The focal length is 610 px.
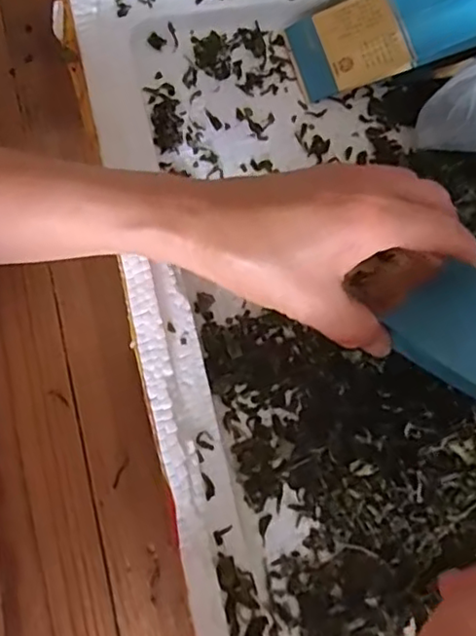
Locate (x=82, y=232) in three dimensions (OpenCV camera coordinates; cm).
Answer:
(-7.0, -3.9, 26.8)

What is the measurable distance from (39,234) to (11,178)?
2.8 centimetres

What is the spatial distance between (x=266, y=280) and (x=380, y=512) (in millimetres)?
129

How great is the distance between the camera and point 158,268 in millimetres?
317

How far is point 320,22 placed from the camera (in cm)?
36.6

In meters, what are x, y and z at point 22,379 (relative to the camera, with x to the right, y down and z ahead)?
(-0.118, 0.031, 0.344)

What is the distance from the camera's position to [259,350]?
13.29 inches

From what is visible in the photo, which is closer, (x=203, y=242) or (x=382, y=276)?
(x=203, y=242)

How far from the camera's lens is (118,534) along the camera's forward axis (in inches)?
13.53

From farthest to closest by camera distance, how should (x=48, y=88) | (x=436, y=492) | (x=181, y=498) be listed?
(x=48, y=88), (x=436, y=492), (x=181, y=498)

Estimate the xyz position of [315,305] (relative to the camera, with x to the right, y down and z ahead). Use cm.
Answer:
(3.4, -0.7, 27.7)

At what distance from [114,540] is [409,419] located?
163 millimetres

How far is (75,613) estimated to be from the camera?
33.5cm

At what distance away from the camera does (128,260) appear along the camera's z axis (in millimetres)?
304

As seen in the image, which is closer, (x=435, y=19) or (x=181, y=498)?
(x=181, y=498)

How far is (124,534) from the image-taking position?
34.4cm

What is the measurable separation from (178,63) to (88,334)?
0.172 metres

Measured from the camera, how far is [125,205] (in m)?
0.260

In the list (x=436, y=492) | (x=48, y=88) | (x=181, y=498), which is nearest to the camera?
(x=181, y=498)

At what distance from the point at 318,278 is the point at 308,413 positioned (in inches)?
3.92

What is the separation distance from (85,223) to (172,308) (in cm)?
7.2

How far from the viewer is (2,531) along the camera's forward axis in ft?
1.095
